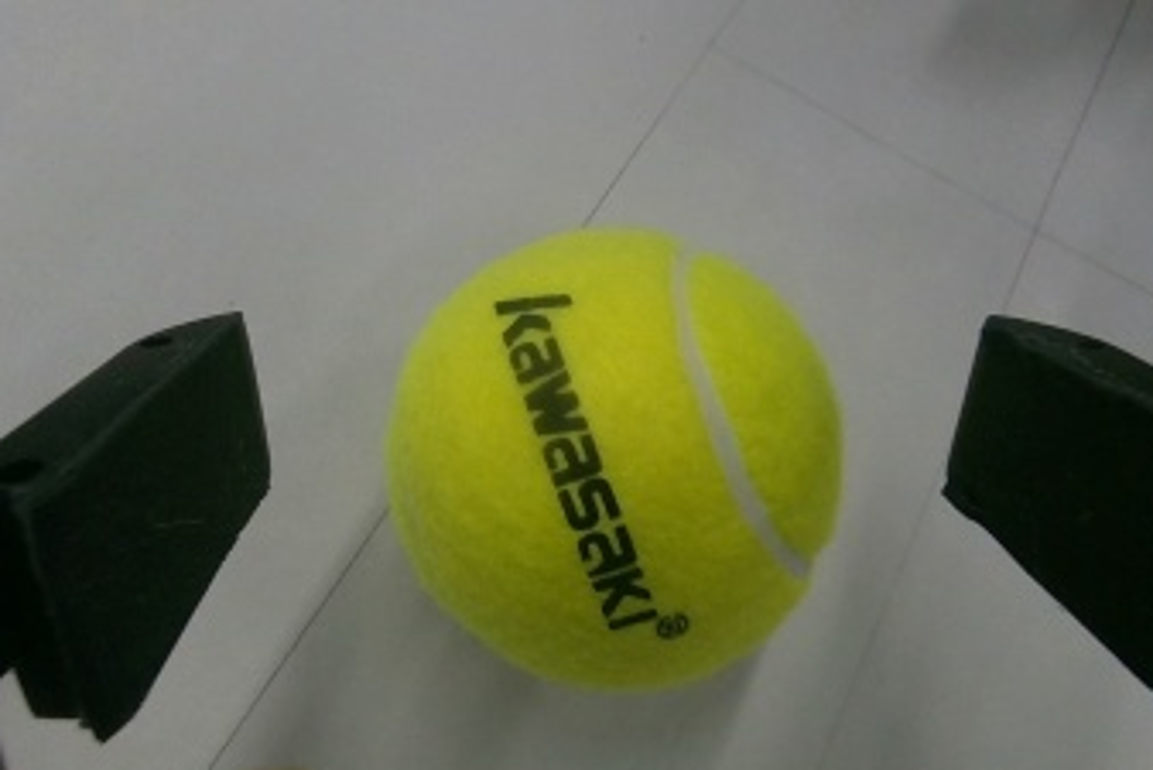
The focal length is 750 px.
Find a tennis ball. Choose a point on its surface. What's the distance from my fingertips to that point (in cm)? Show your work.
Where the fingertips would meet: at (594, 378), depth ≈ 10.8 cm
Tennis ball: at (614, 460), depth ≈ 8.1 cm
Forward = object depth - fingertip depth = 8.1 - 10.8 = -2.7 cm
Right of the fingertips ≈ 0.1 cm
Down from the fingertips ≈ 1.0 cm
Straight-line distance = √(forward² + right² + down²) = √((-2.7)² + 0.1² + 1.0²) = 2.9 cm
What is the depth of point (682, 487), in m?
0.082
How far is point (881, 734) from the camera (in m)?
0.137
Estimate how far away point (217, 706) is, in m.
0.124
